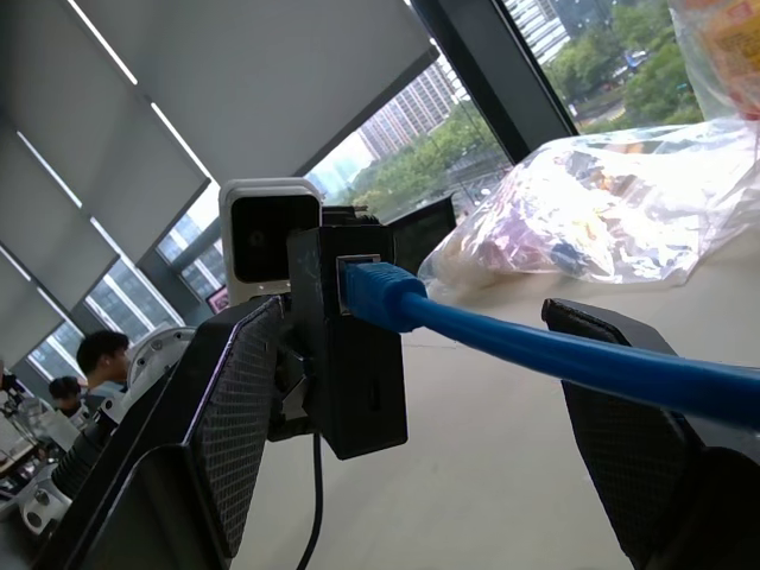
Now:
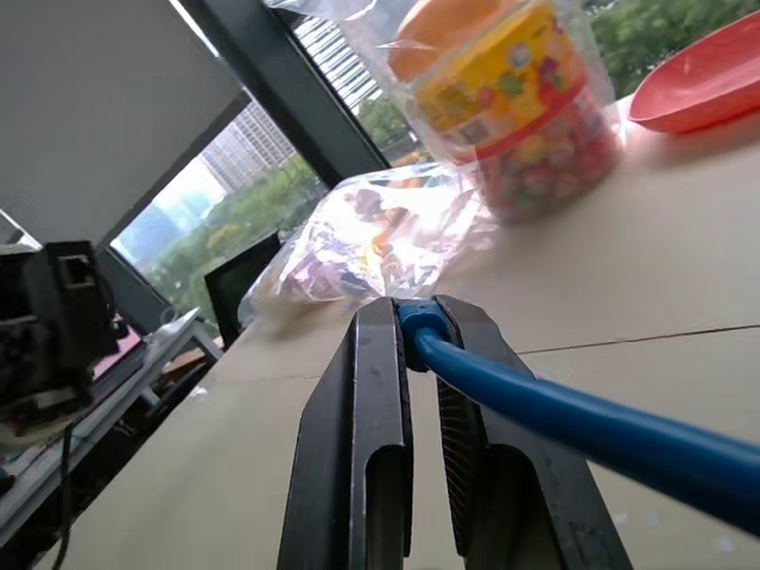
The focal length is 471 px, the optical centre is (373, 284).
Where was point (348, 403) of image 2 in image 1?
on the gripper
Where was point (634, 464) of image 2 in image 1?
on the gripper
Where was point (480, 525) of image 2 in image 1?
on the gripper
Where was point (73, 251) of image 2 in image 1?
moved
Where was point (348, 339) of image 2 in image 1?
on the gripper
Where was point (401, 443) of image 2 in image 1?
on the gripper
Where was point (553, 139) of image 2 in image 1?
out of view
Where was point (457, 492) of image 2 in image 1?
on the gripper
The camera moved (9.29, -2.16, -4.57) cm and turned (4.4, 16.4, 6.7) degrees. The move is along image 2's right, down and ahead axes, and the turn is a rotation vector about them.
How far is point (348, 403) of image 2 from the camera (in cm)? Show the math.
Same point in image 1: it moves with the camera, so can't triangulate
Depth by eye: about 6.5 cm
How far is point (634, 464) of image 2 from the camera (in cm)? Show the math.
Same point in image 1: it moves with the camera, so can't triangulate
Depth by eye: about 4.4 cm
